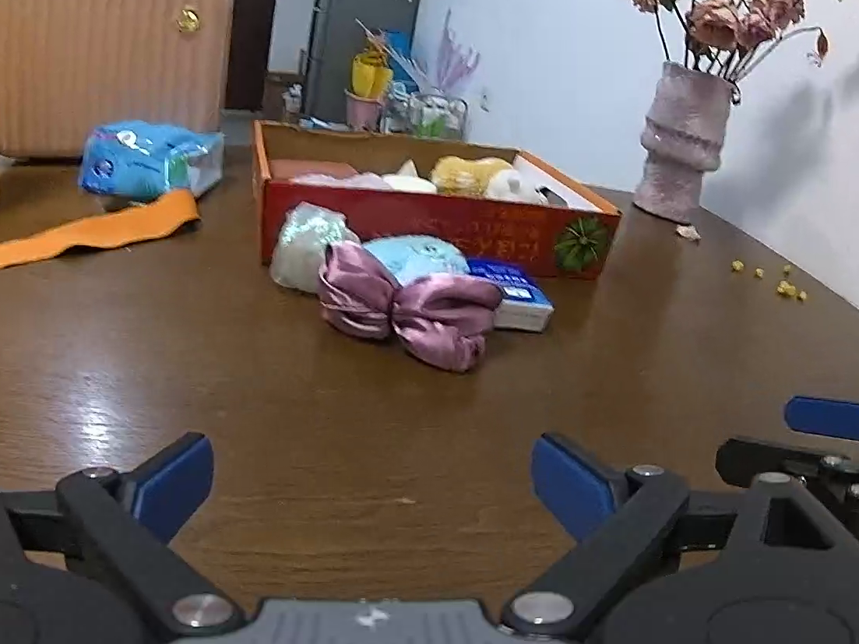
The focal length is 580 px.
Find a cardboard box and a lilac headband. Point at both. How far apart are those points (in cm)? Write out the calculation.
Cardboard box: at (543, 240), depth ≈ 49.5 cm
Lilac headband: at (440, 317), depth ≈ 34.8 cm
Difference in the image plane ≈ 12.6 cm
Depth difference = 49.5 − 34.8 = 14.7 cm
Total distance = √(difference in the image plane² + depth difference²) = √(12.6² + 14.7²) = 19.4 cm
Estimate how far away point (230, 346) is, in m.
0.346
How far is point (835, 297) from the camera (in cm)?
64.4
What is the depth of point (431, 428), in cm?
30.8
